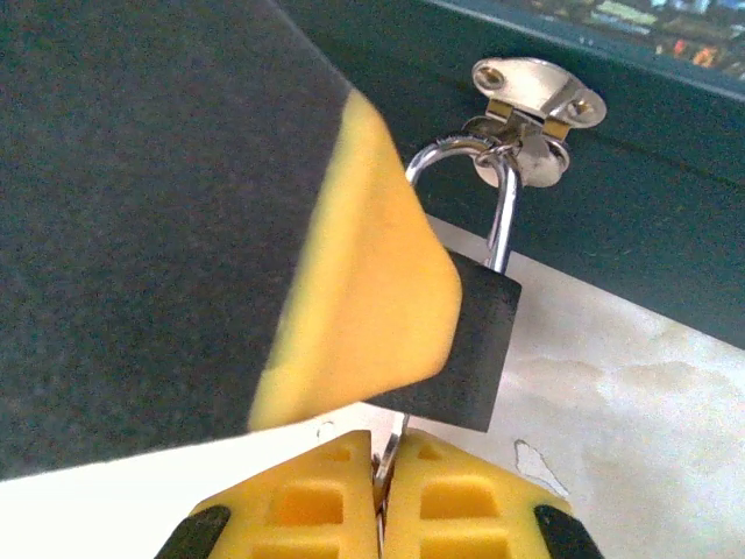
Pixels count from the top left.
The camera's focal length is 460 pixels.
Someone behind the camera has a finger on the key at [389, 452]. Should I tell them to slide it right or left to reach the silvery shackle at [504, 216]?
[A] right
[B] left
[A]
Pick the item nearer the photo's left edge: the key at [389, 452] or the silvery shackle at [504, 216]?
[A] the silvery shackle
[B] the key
[B]
